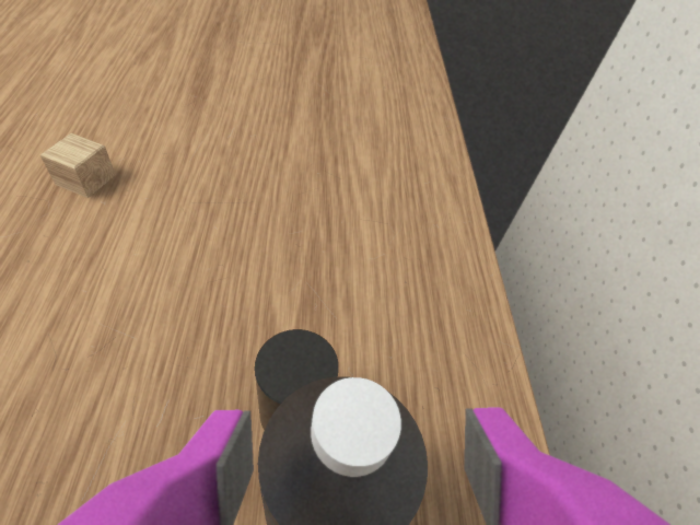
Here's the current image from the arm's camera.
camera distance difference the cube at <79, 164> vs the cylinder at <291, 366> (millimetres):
124
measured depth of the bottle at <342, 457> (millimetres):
147
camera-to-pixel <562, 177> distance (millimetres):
933
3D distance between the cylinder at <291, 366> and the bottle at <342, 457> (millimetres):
100
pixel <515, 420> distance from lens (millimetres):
310
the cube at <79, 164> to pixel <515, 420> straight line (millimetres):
381
